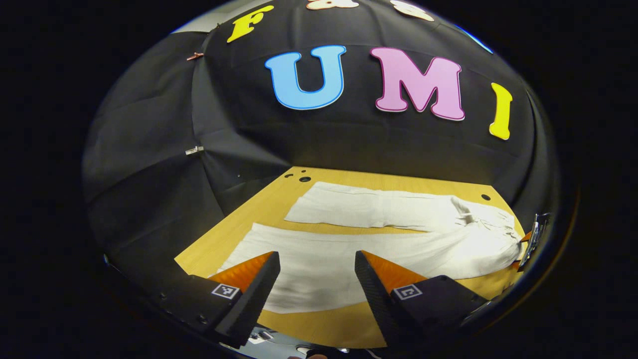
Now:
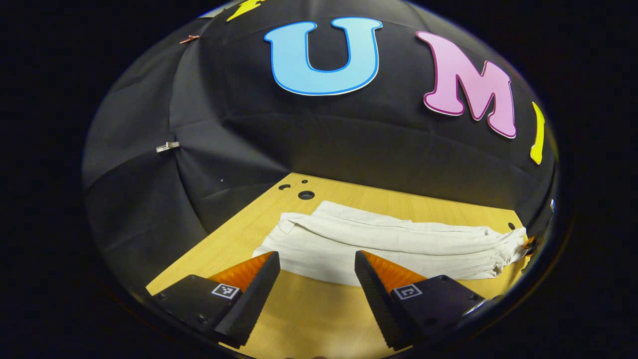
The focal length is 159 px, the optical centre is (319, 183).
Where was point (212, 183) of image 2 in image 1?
[231, 178]
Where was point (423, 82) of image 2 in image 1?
[376, 89]
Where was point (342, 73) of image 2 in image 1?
[321, 92]
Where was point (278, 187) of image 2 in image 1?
[283, 176]
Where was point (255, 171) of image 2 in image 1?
[265, 167]
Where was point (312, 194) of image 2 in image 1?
[309, 178]
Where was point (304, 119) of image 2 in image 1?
[299, 126]
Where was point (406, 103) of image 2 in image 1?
[365, 108]
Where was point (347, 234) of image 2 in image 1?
[333, 198]
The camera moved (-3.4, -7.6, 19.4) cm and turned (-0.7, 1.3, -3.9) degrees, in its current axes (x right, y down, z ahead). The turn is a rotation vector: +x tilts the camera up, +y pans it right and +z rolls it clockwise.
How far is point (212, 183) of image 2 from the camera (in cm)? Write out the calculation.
Same point in image 1: (231, 178)
Lens distortion: too large to triangulate
Estimated depth ≈ 57.4 cm
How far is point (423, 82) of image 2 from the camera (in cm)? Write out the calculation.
Same point in image 1: (376, 89)
Lens distortion: too large to triangulate
Estimated depth ≈ 22.6 cm
